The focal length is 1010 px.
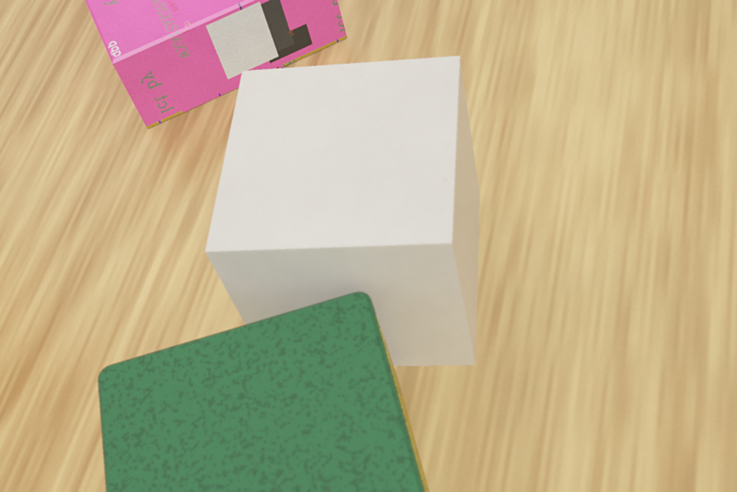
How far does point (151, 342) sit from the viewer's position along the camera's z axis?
10.52 inches

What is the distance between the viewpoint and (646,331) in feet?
0.798

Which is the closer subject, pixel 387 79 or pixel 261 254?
pixel 261 254

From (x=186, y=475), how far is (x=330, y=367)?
1.40 inches

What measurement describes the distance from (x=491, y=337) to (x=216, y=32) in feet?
0.402

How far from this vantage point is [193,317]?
0.884ft

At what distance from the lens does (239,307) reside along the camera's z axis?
233mm

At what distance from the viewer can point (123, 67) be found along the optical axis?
0.291 metres

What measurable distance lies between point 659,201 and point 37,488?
0.570 feet

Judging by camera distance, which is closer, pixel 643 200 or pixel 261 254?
pixel 261 254

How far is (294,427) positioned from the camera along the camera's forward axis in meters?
0.201

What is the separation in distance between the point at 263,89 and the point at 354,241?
0.052 m

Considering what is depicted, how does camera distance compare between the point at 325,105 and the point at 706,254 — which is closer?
the point at 325,105

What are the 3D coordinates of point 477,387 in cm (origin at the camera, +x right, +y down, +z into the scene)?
(2.6, 3.4, 24.3)

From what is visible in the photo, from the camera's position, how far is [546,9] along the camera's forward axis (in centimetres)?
31.1

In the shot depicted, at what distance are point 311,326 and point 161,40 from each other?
0.386ft

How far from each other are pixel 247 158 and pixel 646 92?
12.3cm

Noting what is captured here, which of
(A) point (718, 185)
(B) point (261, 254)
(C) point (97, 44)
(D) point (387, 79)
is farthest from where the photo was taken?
(C) point (97, 44)

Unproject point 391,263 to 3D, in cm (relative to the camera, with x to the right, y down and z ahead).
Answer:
(0.5, 0.4, 21.2)

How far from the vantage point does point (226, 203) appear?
0.221 metres

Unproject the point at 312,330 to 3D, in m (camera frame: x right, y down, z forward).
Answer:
(-0.012, 0.018, 0.214)

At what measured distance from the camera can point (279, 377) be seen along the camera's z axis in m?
0.208

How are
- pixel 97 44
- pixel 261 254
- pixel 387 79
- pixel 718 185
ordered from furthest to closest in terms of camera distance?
pixel 97 44
pixel 718 185
pixel 387 79
pixel 261 254
